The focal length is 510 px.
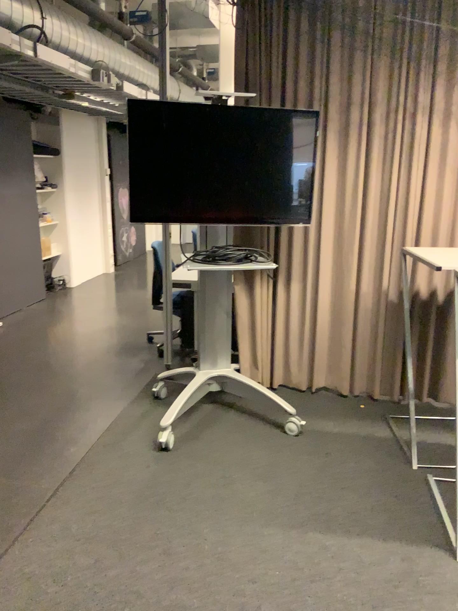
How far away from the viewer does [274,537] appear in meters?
2.18

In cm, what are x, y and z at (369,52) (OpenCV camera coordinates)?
(83, -145, 298)

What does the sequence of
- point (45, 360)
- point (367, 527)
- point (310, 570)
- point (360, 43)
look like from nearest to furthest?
1. point (310, 570)
2. point (367, 527)
3. point (360, 43)
4. point (45, 360)

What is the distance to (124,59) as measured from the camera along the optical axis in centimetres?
450

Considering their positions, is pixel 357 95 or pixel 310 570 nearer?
pixel 310 570

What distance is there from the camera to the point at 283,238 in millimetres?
3338

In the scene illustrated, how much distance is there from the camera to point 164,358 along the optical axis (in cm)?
356

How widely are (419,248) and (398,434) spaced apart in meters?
1.11

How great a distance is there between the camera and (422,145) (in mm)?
3070

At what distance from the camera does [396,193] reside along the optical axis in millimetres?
3201

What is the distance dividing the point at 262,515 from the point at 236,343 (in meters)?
1.40

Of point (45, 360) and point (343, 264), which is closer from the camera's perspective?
point (343, 264)

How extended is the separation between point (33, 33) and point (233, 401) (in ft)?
8.82

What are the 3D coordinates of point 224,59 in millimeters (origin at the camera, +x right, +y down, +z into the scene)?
(-23, -1470, 3121)

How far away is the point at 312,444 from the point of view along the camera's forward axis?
2.92 meters

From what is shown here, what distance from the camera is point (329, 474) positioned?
8.61 feet

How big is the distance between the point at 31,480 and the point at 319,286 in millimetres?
2077

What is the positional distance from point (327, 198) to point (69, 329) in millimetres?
2918

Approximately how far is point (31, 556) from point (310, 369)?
6.98ft

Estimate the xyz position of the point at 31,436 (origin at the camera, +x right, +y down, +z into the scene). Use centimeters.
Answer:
(-115, 81, 296)

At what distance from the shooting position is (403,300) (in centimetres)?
301

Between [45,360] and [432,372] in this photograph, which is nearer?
[432,372]

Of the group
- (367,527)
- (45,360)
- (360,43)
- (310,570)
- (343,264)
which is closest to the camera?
(310,570)
